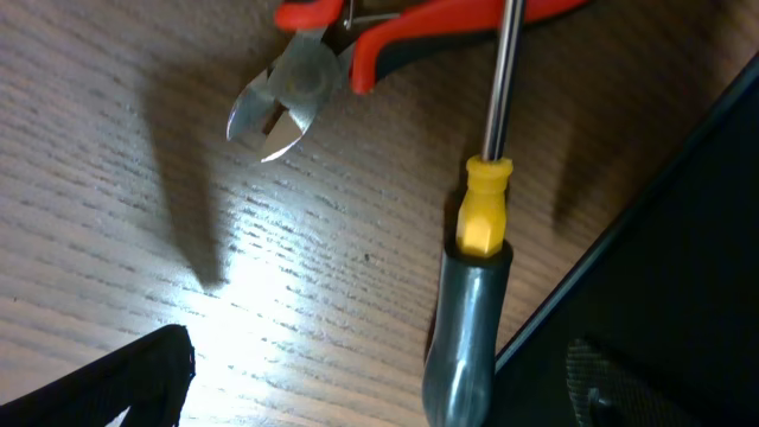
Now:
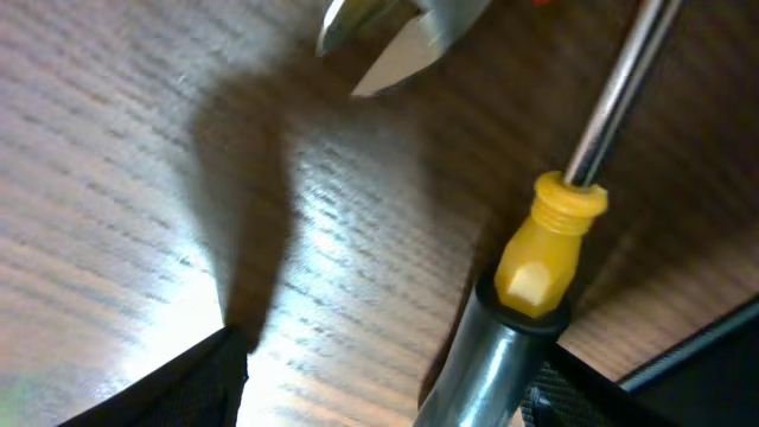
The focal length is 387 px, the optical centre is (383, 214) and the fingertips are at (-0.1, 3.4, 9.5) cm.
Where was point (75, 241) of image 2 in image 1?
[59, 292]
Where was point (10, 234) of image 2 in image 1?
[5, 293]
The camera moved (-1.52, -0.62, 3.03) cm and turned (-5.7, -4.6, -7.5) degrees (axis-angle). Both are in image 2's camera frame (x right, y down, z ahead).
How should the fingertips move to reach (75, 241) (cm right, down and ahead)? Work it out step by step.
Match in image 1: (59, 292)
Lens distortion: small
Corrected for the turn = (59, 292) rotated by (5.7, 4.6, 7.5) degrees = (107, 211)
Parallax in x = 107 - 75 = 32 px
Pixels from centre = 107 - 383 = -276 px
Depth = (focal length * move right - pixels from centre * move ahead) / parallax = (387 * (-1.52) - (-276) * 3.03) / 32 = (-588.24 - (-836.28)) / 32 = 248.04 / 32 = 7.8 cm
Right of the camera = (x - centre x) * depth / focal length = (75 - 383) * 7.8 / 387 = -6.2 cm
Down from the camera = (y - centre y) * depth / focal length = (241 - 214) * 7.8 / 387 = 0.5 cm
From the fingertips = (right, down, depth) - fingertips = (-6.2, 0.5, 7.8) - (-0.1, 3.4, 9.5) = (-6.1, -2.9, -1.7) cm
Between the fingers? no
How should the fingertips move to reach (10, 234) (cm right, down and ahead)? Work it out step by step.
Match in image 1: (5, 293)
Lens distortion: small
Corrected for the turn = (5, 293) rotated by (5.7, 4.6, 7.5) degrees = (60, 206)
Parallax in x = 60 - 10 = 50 px
Pixels from centre = 60 - 383 = -323 px
Depth = (focal length * move right - pixels from centre * move ahead) / parallax = (387 * (-1.52) - (-323) * 3.03) / 50 = (-588.24 - (-978.69)) / 50 = 390.45 / 50 = 7.8 cm
Right of the camera = (x - centre x) * depth / focal length = (10 - 383) * 7.8 / 387 = -7.5 cm
Down from the camera = (y - centre y) * depth / focal length = (234 - 214) * 7.8 / 387 = 0.4 cm
From the fingertips = (right, down, depth) - fingertips = (-7.5, 0.4, 7.8) - (-0.1, 3.4, 9.5) = (-7.4, -3.0, -1.7) cm
Between the fingers? no
